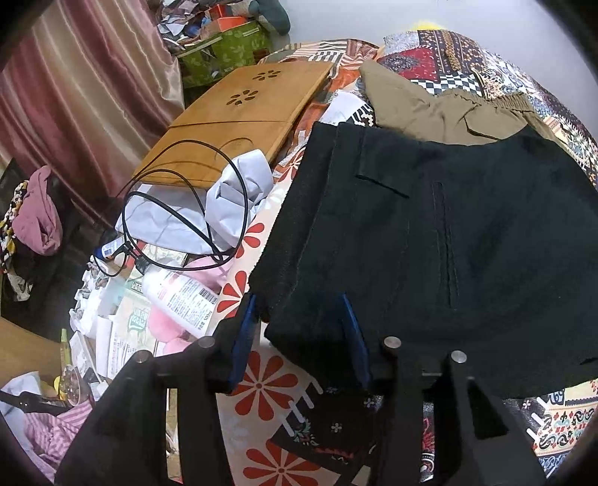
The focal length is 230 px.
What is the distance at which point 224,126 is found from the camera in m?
0.40

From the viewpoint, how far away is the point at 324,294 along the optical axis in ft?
0.41

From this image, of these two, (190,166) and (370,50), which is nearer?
(190,166)

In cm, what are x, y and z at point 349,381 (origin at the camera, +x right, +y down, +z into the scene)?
(2.7, 7.6, 10.8)

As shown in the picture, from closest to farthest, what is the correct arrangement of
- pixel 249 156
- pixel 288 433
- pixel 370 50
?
pixel 288 433, pixel 249 156, pixel 370 50

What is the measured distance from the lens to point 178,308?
26.0 centimetres

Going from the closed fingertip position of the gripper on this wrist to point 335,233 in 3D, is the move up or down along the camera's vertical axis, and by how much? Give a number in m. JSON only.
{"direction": "up", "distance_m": 0.040}

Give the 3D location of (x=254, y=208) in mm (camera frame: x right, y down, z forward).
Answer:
(-64, -47, 314)

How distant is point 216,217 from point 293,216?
6.76 inches

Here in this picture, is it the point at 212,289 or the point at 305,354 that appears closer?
the point at 305,354

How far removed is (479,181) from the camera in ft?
0.47

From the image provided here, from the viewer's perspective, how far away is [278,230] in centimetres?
14.1

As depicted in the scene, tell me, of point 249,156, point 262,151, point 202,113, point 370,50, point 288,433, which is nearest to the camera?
point 288,433

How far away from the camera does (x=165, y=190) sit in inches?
17.18

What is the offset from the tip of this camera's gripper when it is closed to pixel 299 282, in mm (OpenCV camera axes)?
(0, -12, -5)

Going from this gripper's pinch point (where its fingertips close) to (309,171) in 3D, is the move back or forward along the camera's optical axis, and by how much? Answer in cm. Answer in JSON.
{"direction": "forward", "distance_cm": 2.9}

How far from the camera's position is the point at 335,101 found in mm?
240

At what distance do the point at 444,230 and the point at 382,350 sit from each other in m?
0.11

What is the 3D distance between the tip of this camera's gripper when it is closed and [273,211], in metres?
0.07

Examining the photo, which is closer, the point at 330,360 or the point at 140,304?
the point at 330,360

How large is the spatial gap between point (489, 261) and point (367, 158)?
0.12 m

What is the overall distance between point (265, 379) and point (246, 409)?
0.02m

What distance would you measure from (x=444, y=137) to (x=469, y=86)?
0.24 meters

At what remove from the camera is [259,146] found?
34.7 cm

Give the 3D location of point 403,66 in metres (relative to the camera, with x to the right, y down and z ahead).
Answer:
(0.227, -0.388, 0.361)

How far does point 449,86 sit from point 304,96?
294 mm

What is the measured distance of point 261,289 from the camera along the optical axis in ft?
0.42
